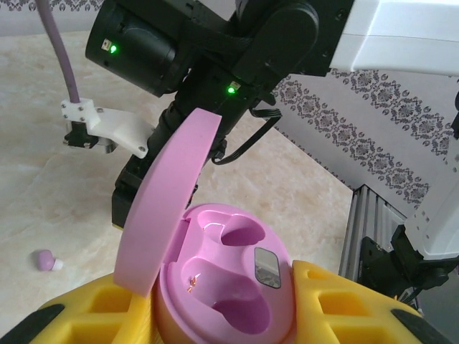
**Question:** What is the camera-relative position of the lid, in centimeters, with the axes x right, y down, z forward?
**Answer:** (-1.2, 0.3, 6.0)

